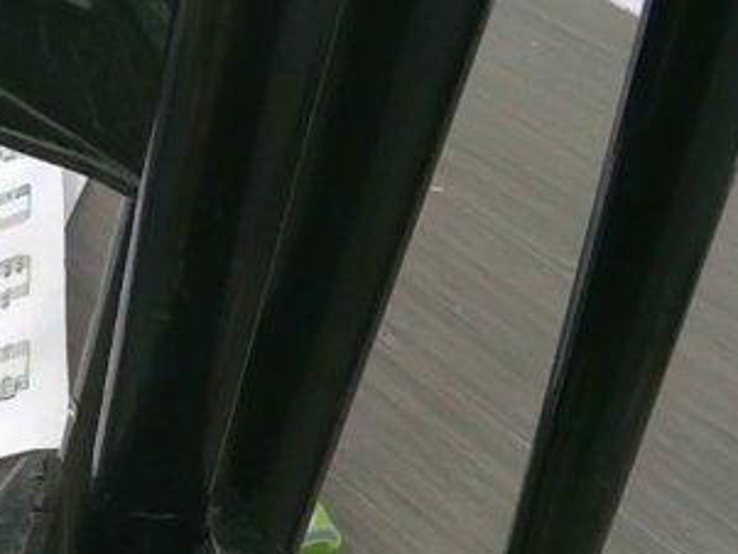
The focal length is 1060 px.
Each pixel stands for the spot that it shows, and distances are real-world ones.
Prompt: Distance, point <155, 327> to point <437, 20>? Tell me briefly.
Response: I'd say 38 millimeters.

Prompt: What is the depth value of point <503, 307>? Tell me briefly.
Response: Looks like 470 millimeters.

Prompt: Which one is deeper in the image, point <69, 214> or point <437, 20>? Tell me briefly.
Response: Point <69, 214>, by depth.

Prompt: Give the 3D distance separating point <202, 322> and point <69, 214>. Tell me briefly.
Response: Looks like 377 millimeters.

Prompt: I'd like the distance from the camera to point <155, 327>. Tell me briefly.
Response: That's 99 millimeters.

